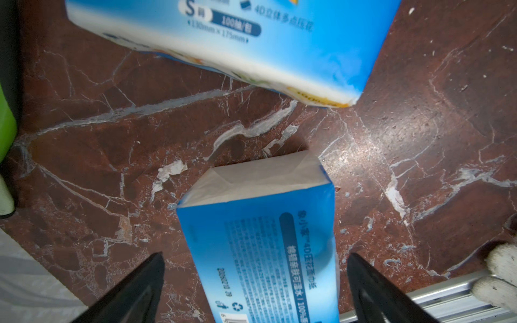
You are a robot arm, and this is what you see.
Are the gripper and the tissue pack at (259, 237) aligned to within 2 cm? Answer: Yes.
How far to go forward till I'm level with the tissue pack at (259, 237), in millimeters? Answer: 8
